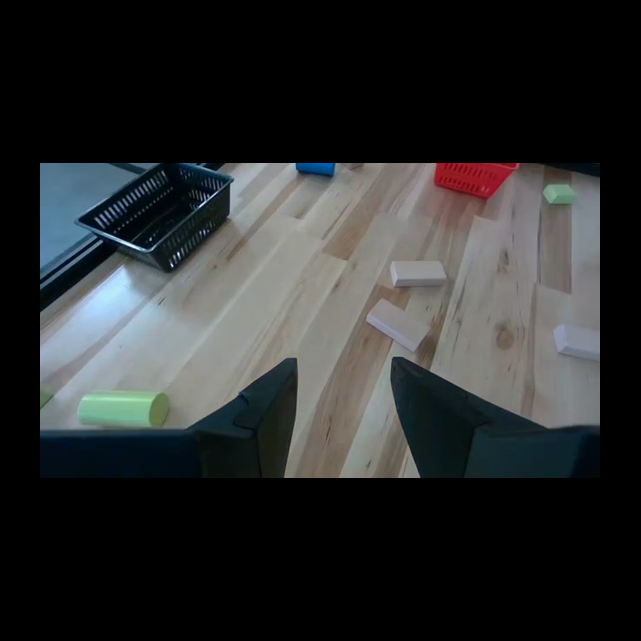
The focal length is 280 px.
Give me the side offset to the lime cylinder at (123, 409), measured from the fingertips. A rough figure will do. 18cm left
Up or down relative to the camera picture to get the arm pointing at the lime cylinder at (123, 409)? down
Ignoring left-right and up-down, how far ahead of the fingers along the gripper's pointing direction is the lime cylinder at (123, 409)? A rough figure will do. 10cm
